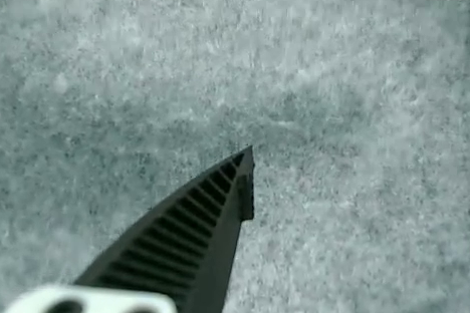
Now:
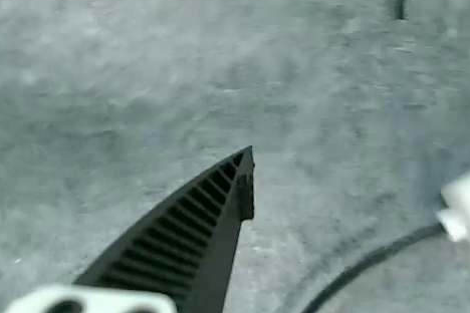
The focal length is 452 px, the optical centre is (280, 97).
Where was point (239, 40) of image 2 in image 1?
[297, 67]
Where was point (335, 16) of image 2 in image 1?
[408, 52]
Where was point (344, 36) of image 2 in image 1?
[417, 75]
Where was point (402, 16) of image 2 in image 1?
out of view
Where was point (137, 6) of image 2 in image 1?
[187, 18]
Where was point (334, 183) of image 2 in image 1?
[392, 242]
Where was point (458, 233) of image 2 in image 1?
out of view
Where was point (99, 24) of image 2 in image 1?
[144, 34]
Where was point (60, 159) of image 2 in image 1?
[83, 179]
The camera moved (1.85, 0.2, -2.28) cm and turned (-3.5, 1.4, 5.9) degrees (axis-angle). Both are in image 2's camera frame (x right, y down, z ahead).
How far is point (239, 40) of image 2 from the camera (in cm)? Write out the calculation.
Same point in image 1: (297, 67)
Lens distortion: small
Without the rotation = (297, 67) rotated by (3.5, -1.4, -5.9) degrees = (281, 38)
Parallax in x = 281 - 239 = 42 px
Pixels from centre = 281 - 280 = 1 px
Depth = (focal length * move right - pixels from centre * move ahead) / parallax = (452 * 1.85 - 1 * (-2.28)) / 42 = (836.2 - (-2.28)) / 42 = 838.48 / 42 = 20.0 cm
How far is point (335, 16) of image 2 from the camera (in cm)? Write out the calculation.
Same point in image 1: (408, 52)
Lens distortion: small
Without the rotation = (408, 52) rotated by (3.5, -1.4, -5.9) degrees = (391, 12)
Parallax in x = 391 - 335 = 56 px
Pixels from centre = 391 - 280 = 111 px
Depth = (focal length * move right - pixels from centre * move ahead) / parallax = (452 * 1.85 - 111 * (-2.28)) / 56 = (836.2 - (-253.08)) / 56 = 1089.28 / 56 = 19.5 cm
